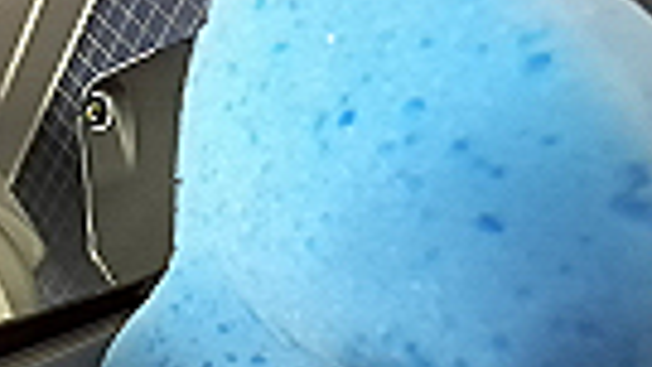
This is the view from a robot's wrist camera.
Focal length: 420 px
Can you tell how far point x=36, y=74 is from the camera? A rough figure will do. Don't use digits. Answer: thirty-seven inches
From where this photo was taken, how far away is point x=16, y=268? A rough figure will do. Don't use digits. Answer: twenty-five inches
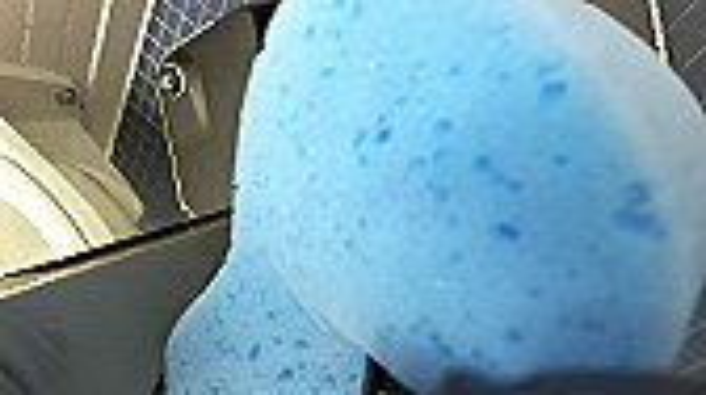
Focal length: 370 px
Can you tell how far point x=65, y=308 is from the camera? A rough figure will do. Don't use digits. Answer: five inches
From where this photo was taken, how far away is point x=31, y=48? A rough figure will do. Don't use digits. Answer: thirty-two inches
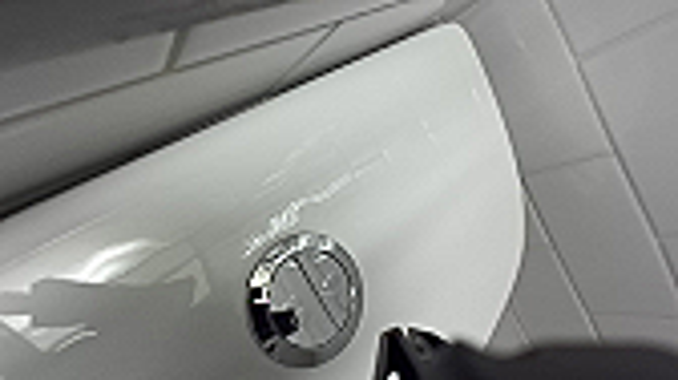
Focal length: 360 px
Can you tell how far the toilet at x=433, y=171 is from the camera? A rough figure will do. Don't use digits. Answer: nine inches
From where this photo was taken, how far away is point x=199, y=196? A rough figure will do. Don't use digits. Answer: six inches
